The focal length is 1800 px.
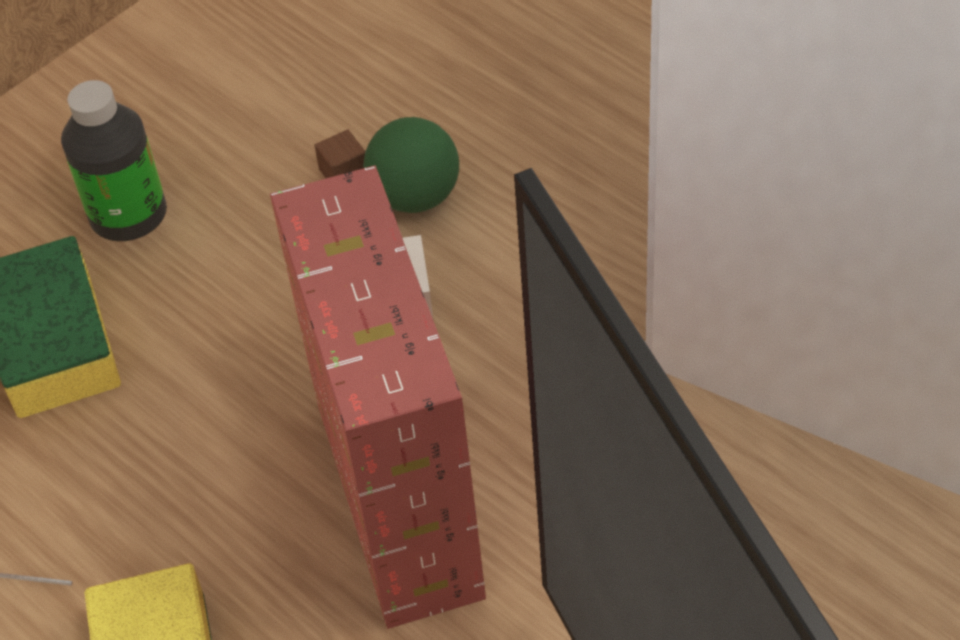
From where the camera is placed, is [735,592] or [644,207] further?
[644,207]

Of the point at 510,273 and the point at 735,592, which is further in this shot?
the point at 510,273

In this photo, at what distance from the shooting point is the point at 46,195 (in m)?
1.30

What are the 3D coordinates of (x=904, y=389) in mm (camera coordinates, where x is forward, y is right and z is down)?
(1052, 248, 41)

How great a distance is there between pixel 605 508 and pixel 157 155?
635 mm

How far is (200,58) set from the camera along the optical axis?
1380 mm

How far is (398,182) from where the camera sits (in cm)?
122.3

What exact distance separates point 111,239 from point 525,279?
1.859 ft

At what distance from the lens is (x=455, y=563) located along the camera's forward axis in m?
1.03

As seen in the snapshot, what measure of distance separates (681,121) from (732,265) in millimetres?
109

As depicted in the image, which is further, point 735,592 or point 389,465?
point 389,465

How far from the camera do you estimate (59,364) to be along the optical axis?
1.15 metres

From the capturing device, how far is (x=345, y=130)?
128.4 centimetres

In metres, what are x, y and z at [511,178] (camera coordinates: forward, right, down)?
(1.283, 0.022, -0.101)

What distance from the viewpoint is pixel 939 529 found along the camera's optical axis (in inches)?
42.74

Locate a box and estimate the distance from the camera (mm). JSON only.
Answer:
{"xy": [383, 394], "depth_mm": 915}

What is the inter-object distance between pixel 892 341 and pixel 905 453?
102mm

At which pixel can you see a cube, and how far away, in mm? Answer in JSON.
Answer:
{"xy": [339, 154], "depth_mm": 1270}

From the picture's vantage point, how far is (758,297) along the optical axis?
1061 mm
